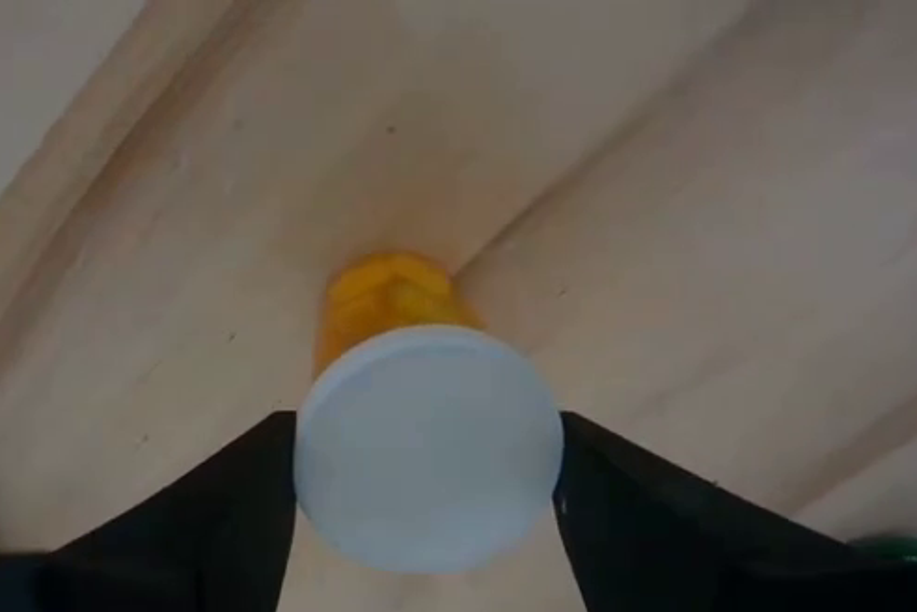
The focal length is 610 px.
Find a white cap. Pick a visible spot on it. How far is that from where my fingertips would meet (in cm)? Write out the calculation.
Where the fingertips would meet: at (430, 447), depth: about 11.0 cm
White cap: at (427, 420), depth: about 9.5 cm
Forward = object depth - fingertip depth = 9.5 - 11.0 = -1.5 cm
Right of the fingertips: about -0.2 cm
Down from the fingertips: about -0.7 cm
Total distance = sqrt(forward^2 + right^2 + down^2) = sqrt((-1.5)^2 + (-0.2)^2 + (-0.7)^2) = 1.7 cm
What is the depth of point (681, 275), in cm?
15.7
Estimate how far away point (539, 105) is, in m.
0.139
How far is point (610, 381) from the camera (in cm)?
17.0
